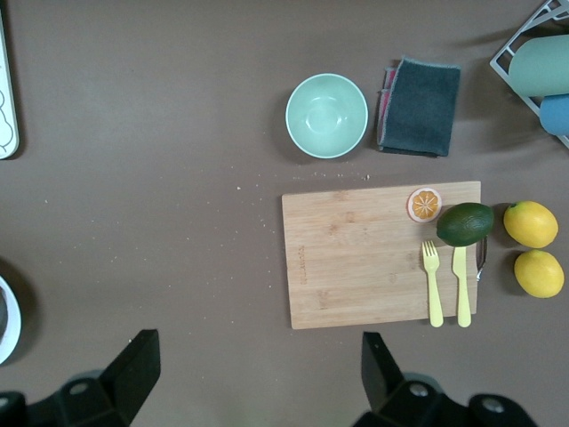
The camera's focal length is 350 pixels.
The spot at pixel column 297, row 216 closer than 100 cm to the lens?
yep
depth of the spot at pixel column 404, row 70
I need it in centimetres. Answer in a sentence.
The range from the camera to the spot at pixel column 404, row 70 is 52.8 cm.
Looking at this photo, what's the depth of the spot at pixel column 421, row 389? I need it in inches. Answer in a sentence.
The estimated depth of the spot at pixel column 421, row 389 from the camera is 4.1 in.
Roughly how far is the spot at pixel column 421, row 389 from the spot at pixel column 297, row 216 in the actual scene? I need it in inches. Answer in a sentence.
Measured in 3D, the distance from the spot at pixel column 421, row 389 to the spot at pixel column 297, row 216 is 18.4 in.
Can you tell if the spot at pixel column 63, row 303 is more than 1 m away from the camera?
nope
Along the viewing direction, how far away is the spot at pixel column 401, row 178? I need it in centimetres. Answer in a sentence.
The camera sees the spot at pixel column 401, row 178 at a depth of 57.1 cm.
